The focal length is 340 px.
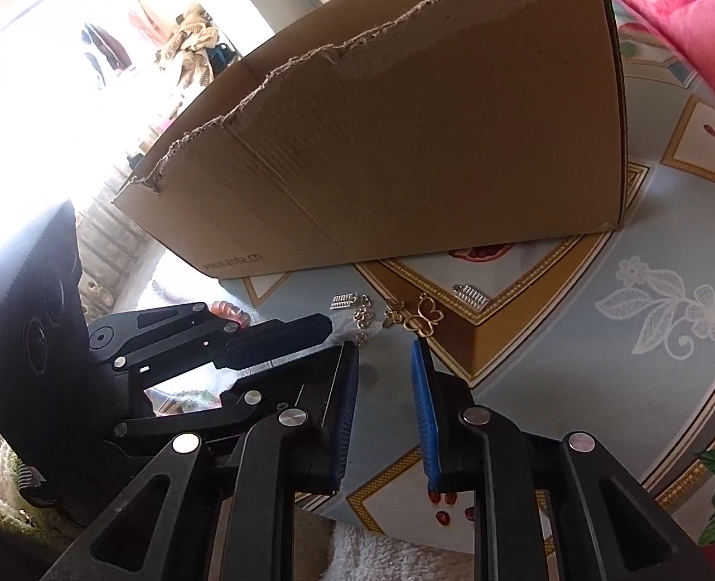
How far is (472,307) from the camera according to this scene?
0.461 ft

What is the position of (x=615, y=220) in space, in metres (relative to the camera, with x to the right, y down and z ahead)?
(0.104, -0.027, 0.107)

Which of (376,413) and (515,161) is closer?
(515,161)

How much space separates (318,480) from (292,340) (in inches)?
3.84

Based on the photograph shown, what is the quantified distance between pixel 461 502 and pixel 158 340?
15.5 cm

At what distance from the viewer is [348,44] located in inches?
3.07

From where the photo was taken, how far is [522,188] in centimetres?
11.0

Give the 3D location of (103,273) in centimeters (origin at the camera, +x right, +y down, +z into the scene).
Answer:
(-182.4, -8.7, 195.7)

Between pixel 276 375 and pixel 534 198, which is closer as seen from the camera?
pixel 534 198

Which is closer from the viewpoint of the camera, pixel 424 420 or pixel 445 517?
pixel 424 420

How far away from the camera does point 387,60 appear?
0.080 metres

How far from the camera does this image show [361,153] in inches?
4.55

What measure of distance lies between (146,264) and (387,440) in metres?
2.293

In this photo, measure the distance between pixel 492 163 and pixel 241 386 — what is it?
0.127 m

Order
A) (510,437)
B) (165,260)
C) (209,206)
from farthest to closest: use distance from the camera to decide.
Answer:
(165,260) → (209,206) → (510,437)

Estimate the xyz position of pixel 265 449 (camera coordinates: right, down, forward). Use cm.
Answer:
(-2.1, 3.5, 6.7)

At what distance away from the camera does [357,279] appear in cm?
18.6

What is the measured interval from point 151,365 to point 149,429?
44 millimetres

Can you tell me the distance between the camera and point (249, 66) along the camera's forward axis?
297mm

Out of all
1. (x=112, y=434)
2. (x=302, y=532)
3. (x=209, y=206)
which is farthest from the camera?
(x=209, y=206)

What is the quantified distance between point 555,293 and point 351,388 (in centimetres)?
8.9

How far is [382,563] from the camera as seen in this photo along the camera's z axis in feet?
0.343

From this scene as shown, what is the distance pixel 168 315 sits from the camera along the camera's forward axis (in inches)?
6.48
